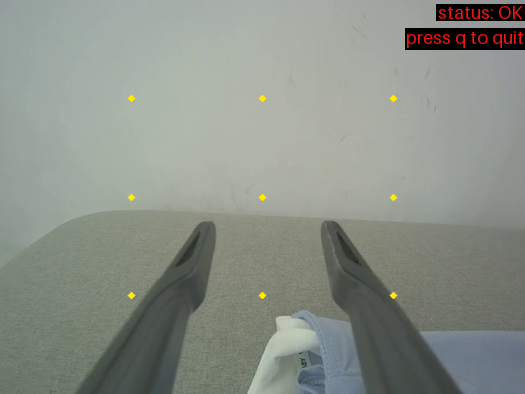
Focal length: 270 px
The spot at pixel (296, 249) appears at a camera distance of 37.4 cm.
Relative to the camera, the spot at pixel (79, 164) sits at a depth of 64.3 cm.
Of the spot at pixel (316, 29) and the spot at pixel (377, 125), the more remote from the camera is the spot at pixel (377, 125).
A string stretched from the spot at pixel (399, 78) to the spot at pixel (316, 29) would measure 18.9 cm.
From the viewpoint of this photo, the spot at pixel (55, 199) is 69.5 cm away.
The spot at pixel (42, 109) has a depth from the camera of 58.4 cm.
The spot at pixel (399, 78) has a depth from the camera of 50.7 cm.
